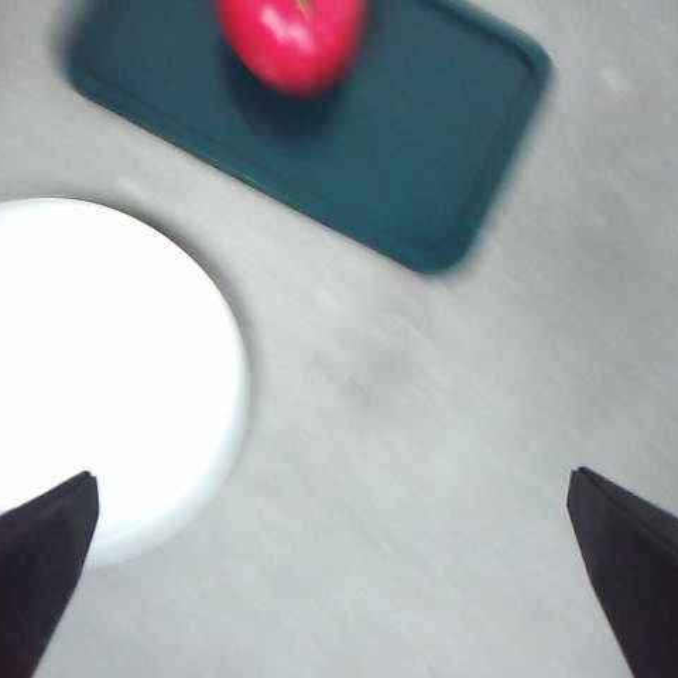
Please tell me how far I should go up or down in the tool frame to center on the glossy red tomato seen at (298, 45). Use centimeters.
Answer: 9.3 centimeters up.
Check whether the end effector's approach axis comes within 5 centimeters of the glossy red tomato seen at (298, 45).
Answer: No.
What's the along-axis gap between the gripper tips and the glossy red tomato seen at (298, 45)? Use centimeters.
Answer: About 25.3 centimeters.
